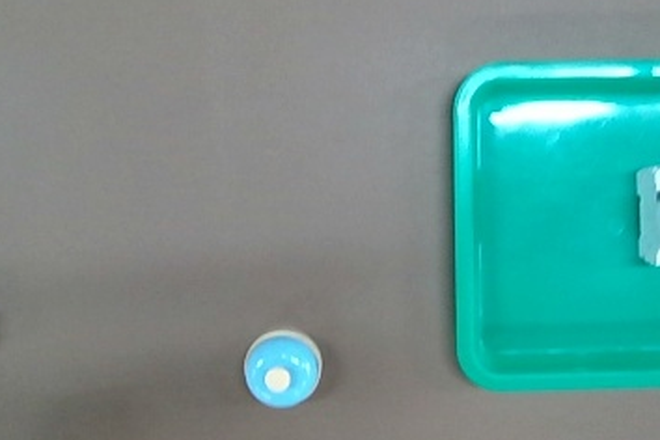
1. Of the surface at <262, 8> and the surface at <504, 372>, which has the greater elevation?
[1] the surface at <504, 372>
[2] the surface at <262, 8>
[1] the surface at <504, 372>
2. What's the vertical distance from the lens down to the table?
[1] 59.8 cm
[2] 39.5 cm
[1] 59.8 cm
